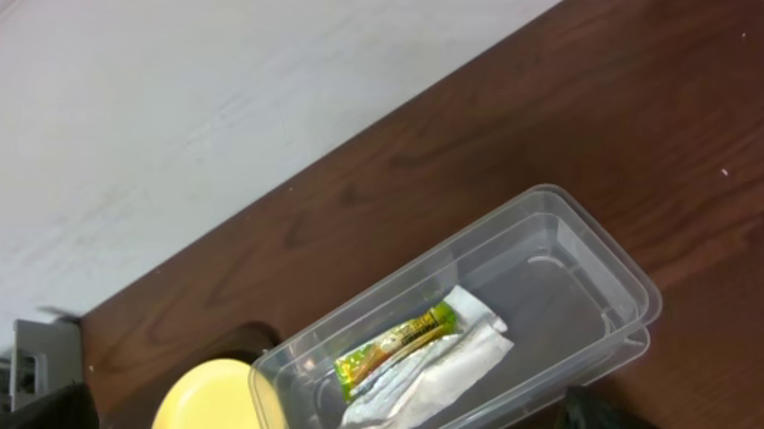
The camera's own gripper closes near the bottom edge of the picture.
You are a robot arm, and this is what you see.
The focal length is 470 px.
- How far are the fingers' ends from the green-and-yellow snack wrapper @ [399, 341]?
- About 37.1 cm.
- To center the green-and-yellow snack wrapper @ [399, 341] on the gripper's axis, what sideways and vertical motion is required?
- 7.4 cm to the right, 19.5 cm down.
